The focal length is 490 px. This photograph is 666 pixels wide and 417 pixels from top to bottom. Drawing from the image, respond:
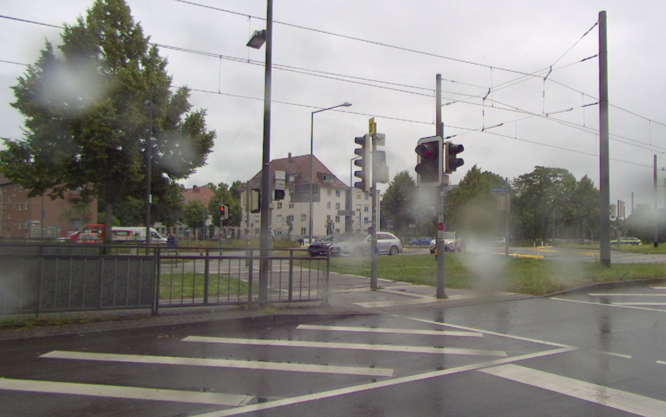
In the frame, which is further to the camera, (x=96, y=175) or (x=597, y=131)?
(x=96, y=175)

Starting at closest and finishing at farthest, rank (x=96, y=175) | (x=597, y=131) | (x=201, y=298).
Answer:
(x=201, y=298), (x=597, y=131), (x=96, y=175)

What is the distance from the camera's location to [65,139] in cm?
2740

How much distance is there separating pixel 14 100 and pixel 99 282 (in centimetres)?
2533

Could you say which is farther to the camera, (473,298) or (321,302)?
(473,298)

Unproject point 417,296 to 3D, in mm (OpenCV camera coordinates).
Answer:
(1720, 1693, 9788)

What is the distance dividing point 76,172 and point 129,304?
23837 mm

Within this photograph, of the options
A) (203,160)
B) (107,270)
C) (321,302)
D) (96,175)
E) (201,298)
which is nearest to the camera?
(107,270)

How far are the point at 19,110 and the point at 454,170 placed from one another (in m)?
26.3

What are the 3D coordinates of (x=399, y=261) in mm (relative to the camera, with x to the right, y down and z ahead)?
(2774, 2106, 20133)

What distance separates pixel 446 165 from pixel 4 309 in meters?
7.54

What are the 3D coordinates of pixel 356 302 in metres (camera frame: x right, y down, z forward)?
(0.43, 1.61, 8.73)

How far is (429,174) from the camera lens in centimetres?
1001

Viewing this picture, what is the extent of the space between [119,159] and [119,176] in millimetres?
1927

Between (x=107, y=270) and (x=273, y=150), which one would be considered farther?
(x=273, y=150)

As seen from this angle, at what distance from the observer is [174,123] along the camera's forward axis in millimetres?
30693

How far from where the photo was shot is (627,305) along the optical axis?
27.8ft

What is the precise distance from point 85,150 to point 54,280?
24.0m

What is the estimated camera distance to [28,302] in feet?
21.2

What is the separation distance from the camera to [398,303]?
8.58 m

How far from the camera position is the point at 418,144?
991 cm

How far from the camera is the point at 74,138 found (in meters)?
27.0

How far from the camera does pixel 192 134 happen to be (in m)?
30.0
